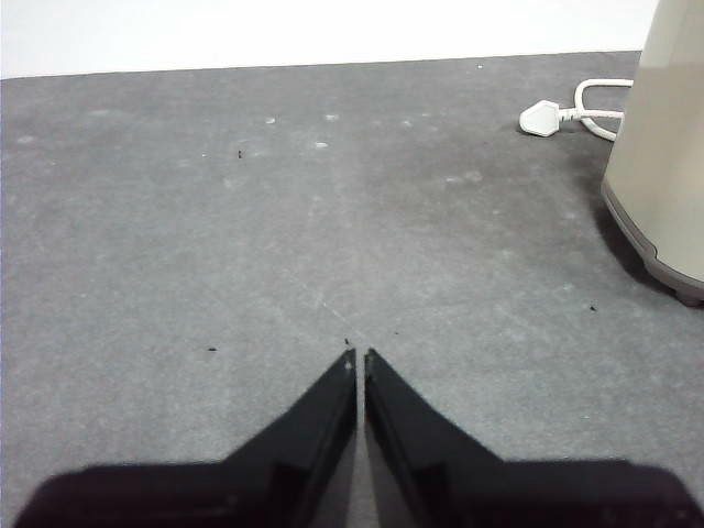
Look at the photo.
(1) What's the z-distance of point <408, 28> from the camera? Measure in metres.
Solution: 0.678 m
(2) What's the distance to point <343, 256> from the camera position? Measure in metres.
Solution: 0.338 m
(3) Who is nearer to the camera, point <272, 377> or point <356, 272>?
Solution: Point <272, 377>
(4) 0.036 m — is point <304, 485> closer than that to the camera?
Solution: No
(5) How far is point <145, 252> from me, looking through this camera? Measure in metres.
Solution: 0.342 m
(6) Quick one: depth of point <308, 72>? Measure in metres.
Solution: 0.661 m
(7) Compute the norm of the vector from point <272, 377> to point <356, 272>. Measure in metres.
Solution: 0.097 m
